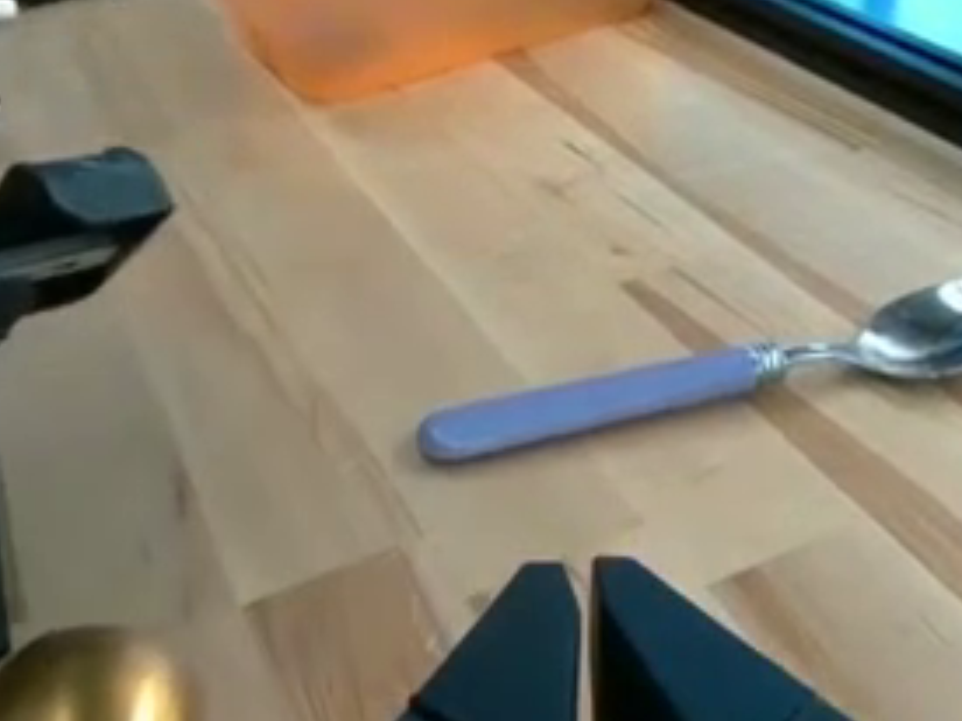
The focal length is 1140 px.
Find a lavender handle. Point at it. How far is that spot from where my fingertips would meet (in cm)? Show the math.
Where the fingertips would meet: at (579, 610), depth ≈ 10.9 cm
Lavender handle: at (484, 428), depth ≈ 28.4 cm
Forward = object depth - fingertip depth = 28.4 - 10.9 = 17.5 cm
Right of the fingertips ≈ -0.7 cm
Down from the fingertips ≈ -1.5 cm
Distance = √(forward² + right² + down²) = √(17.5² + (-0.7)² + (-1.5)²) = 17.6 cm
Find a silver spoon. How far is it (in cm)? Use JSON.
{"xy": [949, 327], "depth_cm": 28.6}
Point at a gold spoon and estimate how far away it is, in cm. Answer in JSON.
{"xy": [85, 705], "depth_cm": 21.7}
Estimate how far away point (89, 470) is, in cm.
29.4
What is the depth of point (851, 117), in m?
0.412
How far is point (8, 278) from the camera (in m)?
0.240
